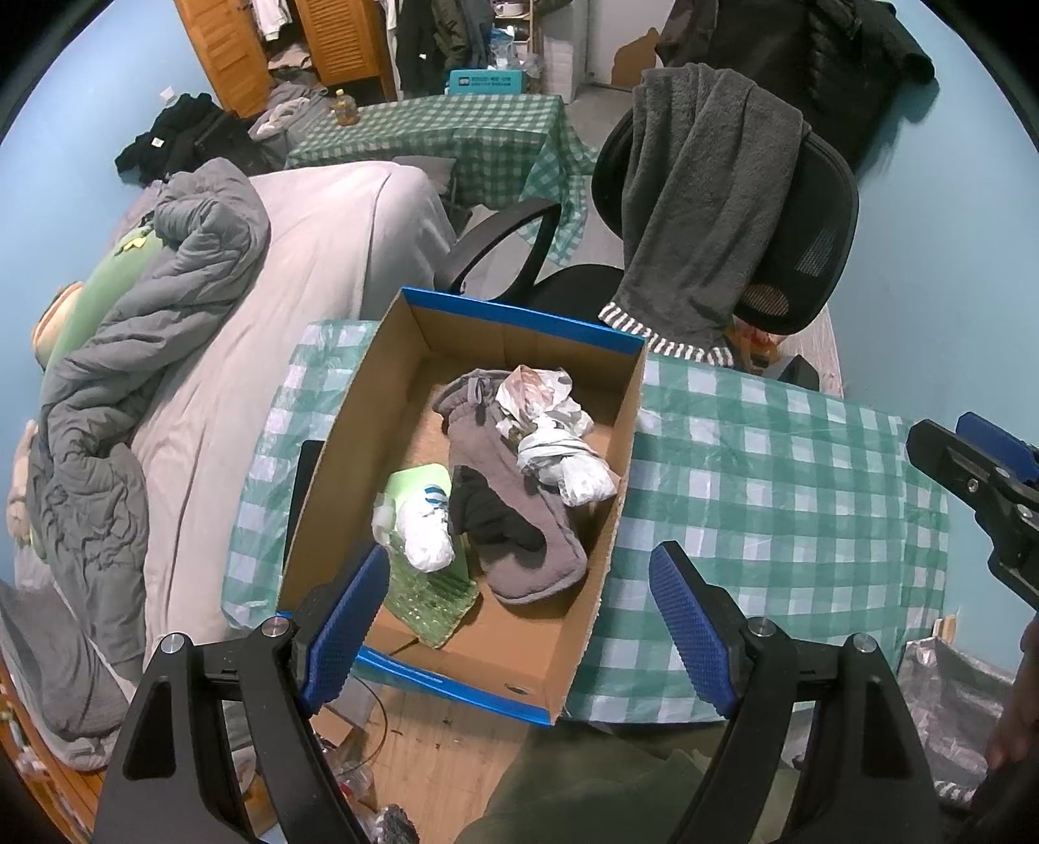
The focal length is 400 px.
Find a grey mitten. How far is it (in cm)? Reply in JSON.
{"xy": [521, 575], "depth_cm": 30.9}
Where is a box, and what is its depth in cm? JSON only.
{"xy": [510, 660], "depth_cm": 32.8}
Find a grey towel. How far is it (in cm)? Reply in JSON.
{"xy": [715, 145], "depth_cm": 41.8}
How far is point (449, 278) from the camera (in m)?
0.557
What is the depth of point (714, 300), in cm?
60.0
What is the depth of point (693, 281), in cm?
61.0
